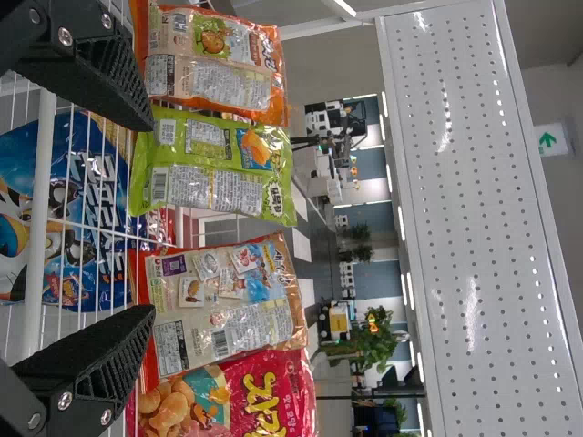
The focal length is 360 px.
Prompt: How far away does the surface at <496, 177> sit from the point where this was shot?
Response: 0.487 m

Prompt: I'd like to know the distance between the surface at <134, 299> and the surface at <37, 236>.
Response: 0.160 m

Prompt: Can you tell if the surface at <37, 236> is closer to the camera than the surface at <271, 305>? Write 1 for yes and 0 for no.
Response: 1

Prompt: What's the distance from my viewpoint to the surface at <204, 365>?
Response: 0.459 m

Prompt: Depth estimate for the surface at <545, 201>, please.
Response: 0.467 m

